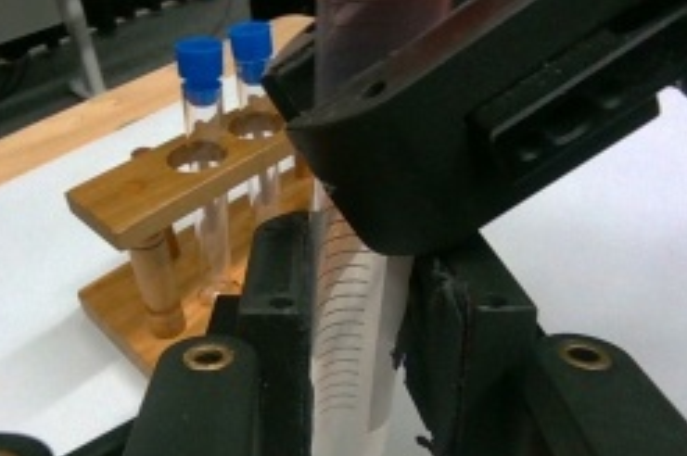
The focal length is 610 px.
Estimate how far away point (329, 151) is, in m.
0.073
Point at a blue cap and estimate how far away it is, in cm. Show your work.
Position in the image: (198, 51)
Edge pixels: (198, 37), (198, 104)
Span in pixels = 104 - 37 = 67 px
True span ≈ 2.2 cm
Distance from the camera = focal length * true span / span in pixels = 610 * 2.2 / 67 = 20.0 cm
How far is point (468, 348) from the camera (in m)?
0.074
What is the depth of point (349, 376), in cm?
9.3
